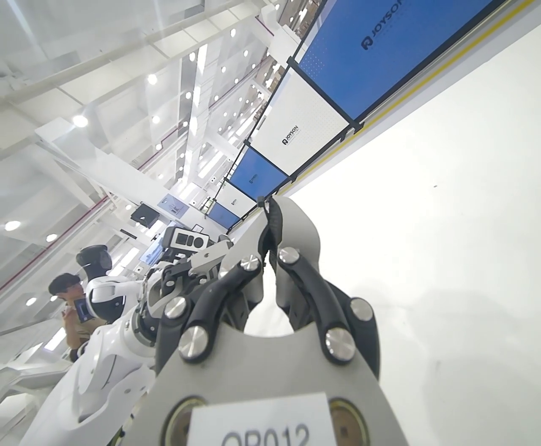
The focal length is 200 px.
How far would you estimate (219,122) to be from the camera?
694.5cm

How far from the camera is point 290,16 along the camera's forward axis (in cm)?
706.5

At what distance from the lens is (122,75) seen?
14.921 feet

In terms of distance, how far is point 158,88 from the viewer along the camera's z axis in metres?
5.580

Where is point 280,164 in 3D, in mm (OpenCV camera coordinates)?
(127, -831, 3251)

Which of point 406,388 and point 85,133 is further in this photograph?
point 85,133

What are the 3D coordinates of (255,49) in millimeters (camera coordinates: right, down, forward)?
(-713, -6292, 7207)

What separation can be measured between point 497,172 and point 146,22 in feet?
25.939

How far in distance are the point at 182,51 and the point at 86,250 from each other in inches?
248.42

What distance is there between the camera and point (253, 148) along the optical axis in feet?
10.644

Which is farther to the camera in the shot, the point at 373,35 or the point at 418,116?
the point at 373,35

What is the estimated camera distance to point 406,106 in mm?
1642

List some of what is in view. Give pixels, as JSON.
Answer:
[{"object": "zip tie", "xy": [262, 202]}]

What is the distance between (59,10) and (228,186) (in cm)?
467.0

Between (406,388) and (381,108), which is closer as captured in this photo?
(406,388)

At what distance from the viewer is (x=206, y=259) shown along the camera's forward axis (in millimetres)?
209

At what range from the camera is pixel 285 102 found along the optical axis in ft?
7.911

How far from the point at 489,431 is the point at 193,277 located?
23.8 centimetres
